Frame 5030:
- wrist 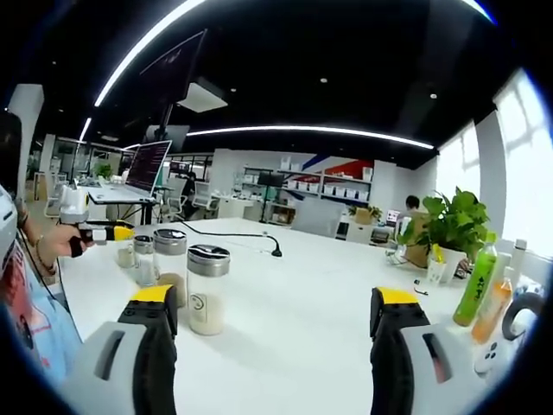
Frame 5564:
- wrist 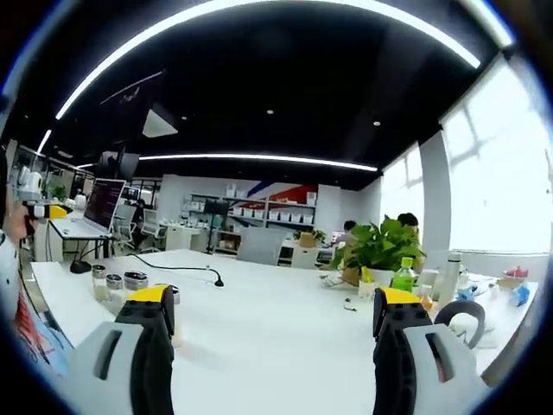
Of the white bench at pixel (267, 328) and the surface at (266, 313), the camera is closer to the white bench at pixel (267, 328).
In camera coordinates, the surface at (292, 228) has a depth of five hundred twenty-two centimetres.
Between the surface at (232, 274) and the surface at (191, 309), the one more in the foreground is the surface at (191, 309).
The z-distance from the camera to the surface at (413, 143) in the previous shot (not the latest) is two hundred seventy-five centimetres.
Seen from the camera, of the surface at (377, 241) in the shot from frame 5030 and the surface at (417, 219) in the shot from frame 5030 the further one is the surface at (377, 241) in the shot from frame 5030.
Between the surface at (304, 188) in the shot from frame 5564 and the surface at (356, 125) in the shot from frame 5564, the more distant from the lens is the surface at (304, 188) in the shot from frame 5564.
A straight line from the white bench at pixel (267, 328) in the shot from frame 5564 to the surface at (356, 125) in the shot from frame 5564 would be three hundred twenty centimetres long.
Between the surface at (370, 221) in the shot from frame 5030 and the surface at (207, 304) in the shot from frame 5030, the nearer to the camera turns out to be the surface at (207, 304) in the shot from frame 5030.
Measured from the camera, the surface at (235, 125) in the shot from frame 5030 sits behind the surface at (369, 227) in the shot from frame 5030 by one hundred fifty-nine centimetres.
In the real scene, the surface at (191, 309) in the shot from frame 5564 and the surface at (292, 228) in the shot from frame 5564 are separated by four hundred eighty-eight centimetres, point to point.
